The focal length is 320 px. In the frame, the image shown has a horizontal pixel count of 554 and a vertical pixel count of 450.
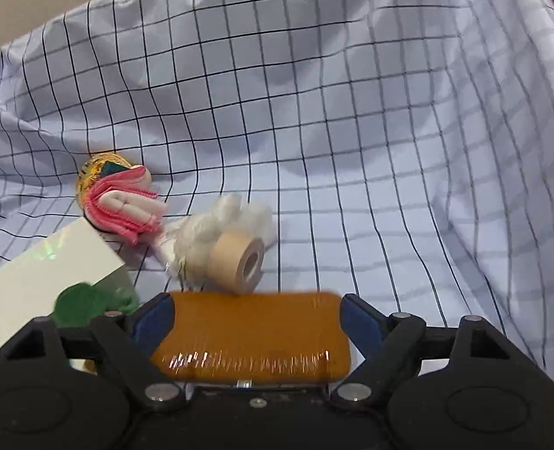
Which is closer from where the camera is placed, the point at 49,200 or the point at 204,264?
the point at 204,264

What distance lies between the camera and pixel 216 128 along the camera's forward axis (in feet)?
1.255

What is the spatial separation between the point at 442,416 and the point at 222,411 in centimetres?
4.0

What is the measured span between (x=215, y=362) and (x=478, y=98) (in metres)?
0.354

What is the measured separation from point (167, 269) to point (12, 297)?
0.486ft

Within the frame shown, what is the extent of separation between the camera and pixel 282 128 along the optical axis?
382mm

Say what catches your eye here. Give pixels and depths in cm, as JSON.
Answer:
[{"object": "brown wallet", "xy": [252, 337], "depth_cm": 22.9}]

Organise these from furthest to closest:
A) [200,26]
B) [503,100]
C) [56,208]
[56,208], [200,26], [503,100]

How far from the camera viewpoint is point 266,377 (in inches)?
8.14

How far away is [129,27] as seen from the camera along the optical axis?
308 millimetres

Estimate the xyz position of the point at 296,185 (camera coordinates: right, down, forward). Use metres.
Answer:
(0.023, -0.047, 0.391)

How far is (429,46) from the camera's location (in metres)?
0.312

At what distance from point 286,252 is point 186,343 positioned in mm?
137

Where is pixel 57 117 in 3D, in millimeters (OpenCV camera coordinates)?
(-287, -141, 345)

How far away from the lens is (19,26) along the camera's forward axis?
296mm

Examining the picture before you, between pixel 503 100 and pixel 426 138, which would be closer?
pixel 503 100

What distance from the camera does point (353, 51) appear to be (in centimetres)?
31.8

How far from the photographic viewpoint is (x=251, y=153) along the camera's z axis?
40.1 cm
